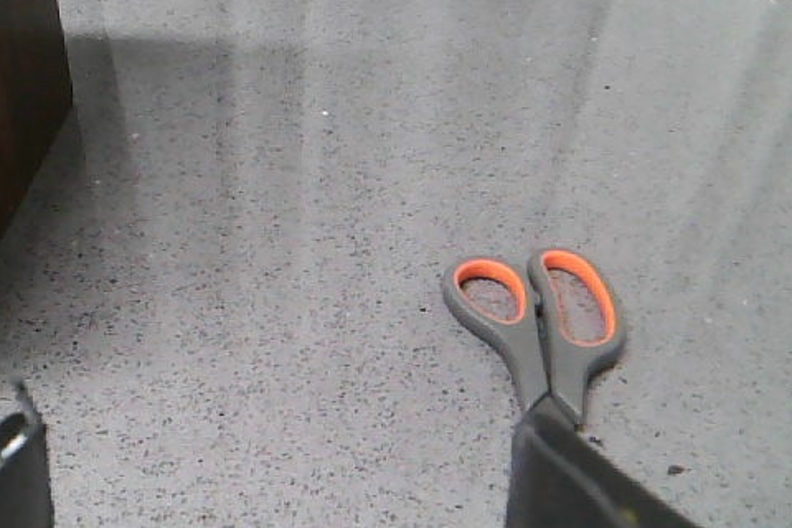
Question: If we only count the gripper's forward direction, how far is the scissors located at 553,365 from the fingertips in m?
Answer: Approx. 0.199 m

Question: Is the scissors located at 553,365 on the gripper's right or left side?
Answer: Right

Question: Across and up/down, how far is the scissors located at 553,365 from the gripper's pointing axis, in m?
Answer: 0.112 m right, then 0.094 m down

